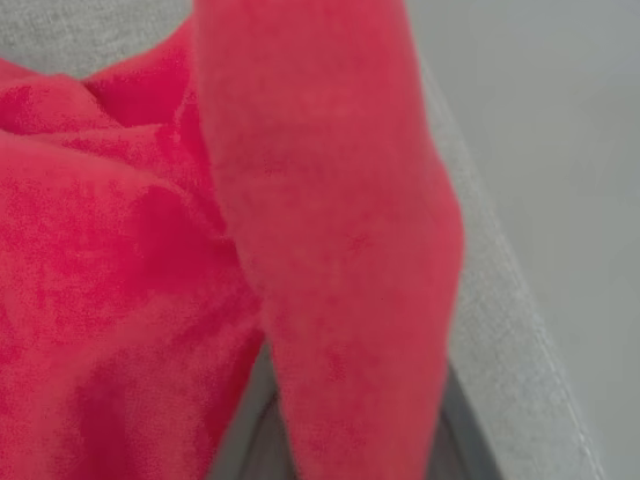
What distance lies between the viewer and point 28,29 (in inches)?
7.47

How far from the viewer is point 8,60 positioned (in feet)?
0.610

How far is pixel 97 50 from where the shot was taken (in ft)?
0.635

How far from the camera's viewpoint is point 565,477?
200mm

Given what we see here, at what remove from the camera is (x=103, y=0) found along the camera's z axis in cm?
19.9

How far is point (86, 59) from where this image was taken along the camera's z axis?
0.191 metres

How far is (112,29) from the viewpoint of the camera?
0.197m
